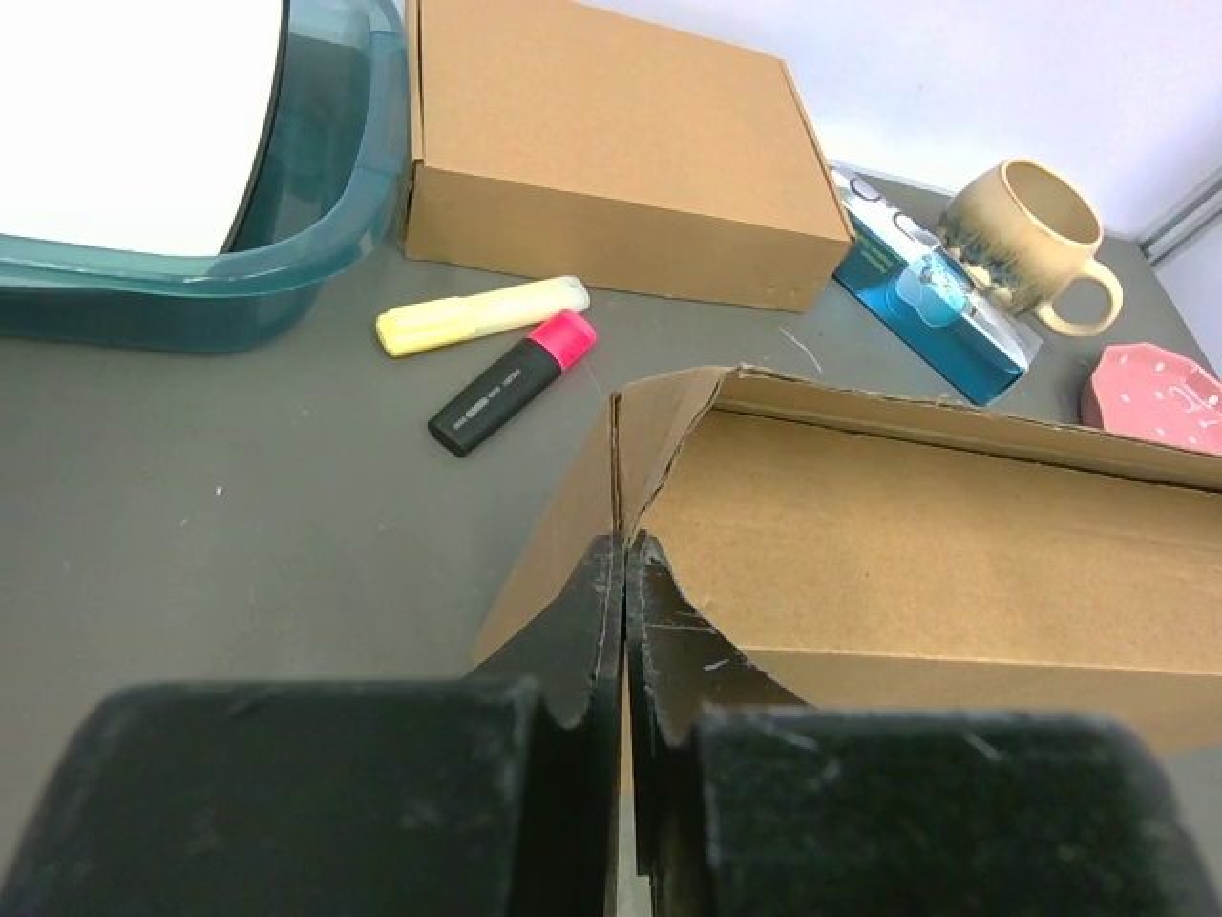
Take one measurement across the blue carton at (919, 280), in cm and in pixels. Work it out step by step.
Actual span ≈ 5.8 cm
Endpoints: (883, 320), (944, 253)
Span in pixels = √((944 − 883)² + (320 − 253)²) = 91 px
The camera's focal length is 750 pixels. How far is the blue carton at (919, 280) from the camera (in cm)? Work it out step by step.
Depth = focal length × actual span ÷ span in pixels = 750 × 5.8 ÷ 91 = 47.8 cm
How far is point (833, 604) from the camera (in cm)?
16.7
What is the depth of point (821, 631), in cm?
16.2
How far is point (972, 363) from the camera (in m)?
0.495
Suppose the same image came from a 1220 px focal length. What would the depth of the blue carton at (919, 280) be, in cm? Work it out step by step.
Depth = focal length × actual span ÷ span in pixels = 1220 × 5.8 ÷ 91 = 77.8 cm
